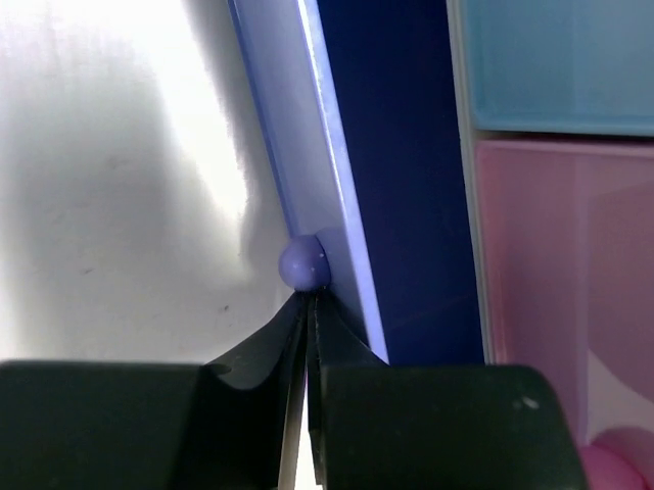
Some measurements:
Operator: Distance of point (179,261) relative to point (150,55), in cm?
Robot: 7.4 cm.
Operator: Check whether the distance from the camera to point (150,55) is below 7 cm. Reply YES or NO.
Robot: NO.
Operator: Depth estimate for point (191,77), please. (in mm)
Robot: 140 mm.
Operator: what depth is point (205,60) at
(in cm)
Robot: 14.0 cm.
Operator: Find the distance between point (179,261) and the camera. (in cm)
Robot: 15.7 cm.
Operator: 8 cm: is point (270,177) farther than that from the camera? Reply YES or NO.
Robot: YES.
